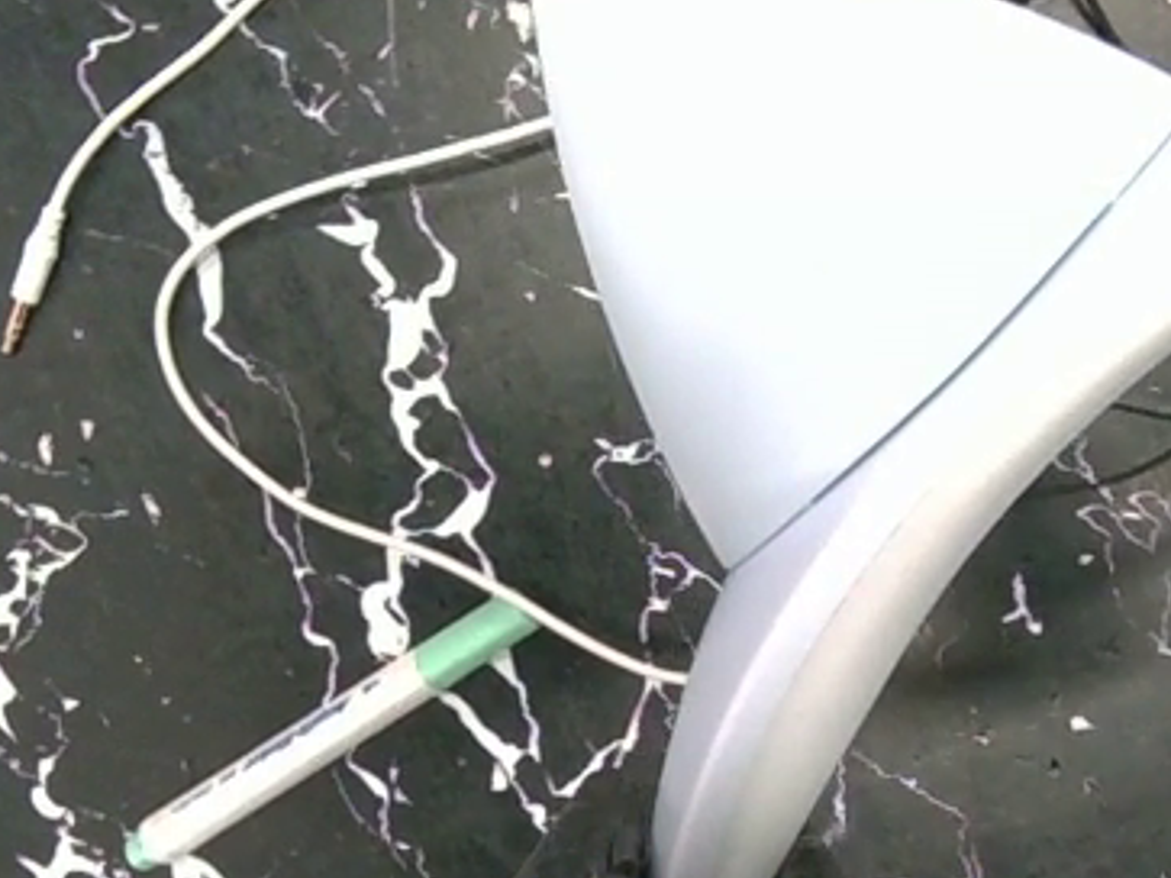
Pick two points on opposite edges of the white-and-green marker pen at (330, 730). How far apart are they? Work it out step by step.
Actual size ~ 12.0 cm
Edges: (128, 861), (516, 612)
Apparent size = sqrt((516 - 128)**2 + (861 - 612)**2) = 461 px
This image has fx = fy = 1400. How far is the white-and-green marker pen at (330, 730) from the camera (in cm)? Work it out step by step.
Distance from the camera = focal length * actual size / apparent size = 1400 * 12.0 / 461 = 36.4 cm
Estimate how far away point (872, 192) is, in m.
0.100
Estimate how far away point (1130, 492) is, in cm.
34.7
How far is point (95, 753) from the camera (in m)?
0.360
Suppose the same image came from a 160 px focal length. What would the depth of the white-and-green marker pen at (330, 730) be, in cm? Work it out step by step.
Distance from the camera = focal length * actual size / apparent size = 160 * 12.0 / 461 = 4.2 cm
